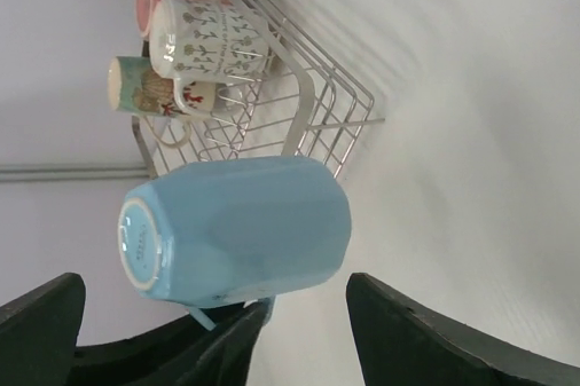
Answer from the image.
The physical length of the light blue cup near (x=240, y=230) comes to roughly 123 mm.
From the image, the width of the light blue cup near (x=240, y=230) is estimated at 77 mm.
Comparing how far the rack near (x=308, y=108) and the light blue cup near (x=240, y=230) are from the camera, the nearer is the light blue cup.
